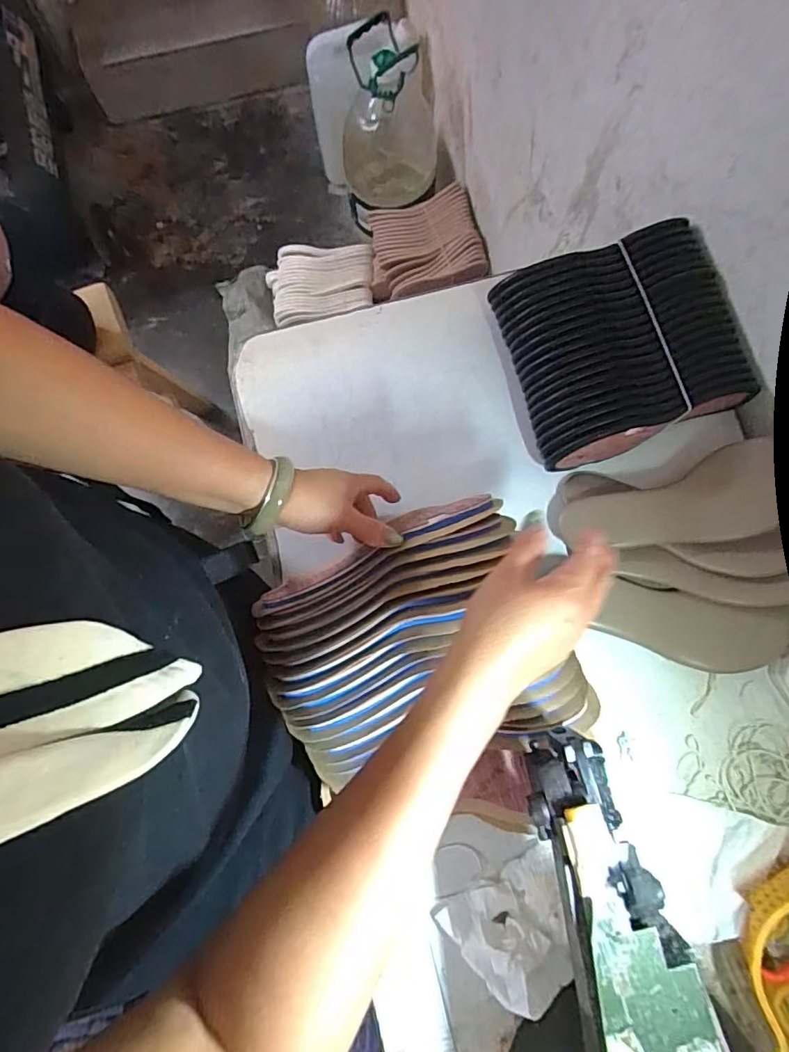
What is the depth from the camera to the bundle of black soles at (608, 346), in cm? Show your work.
Edges: (516, 379), (731, 308)
Actual span across the view ≈ 23.4 cm
Span in pixels = sqrt((731 - 516)^2 + (379 - 308)^2) = 226 px
Focal length ≈ 540 px
Depth = focal length * actual span / span in pixels = 540 * 23.4 / 226 = 55.9 cm
